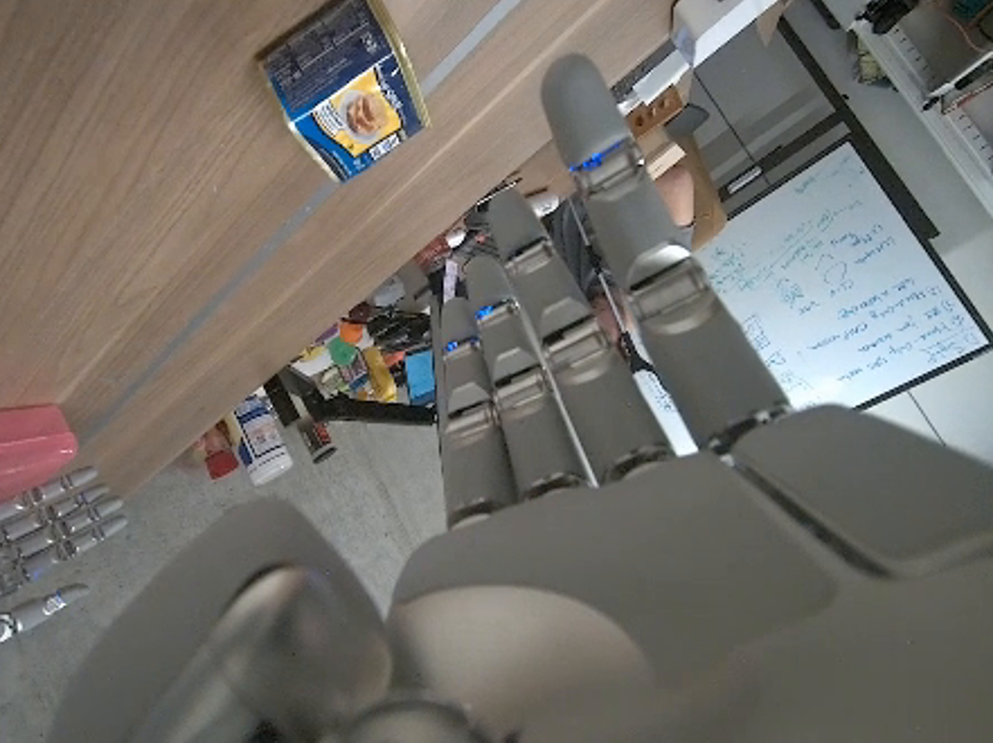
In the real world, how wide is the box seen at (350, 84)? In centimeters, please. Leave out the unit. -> 7.9
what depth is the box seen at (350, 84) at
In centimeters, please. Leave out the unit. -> 29.6
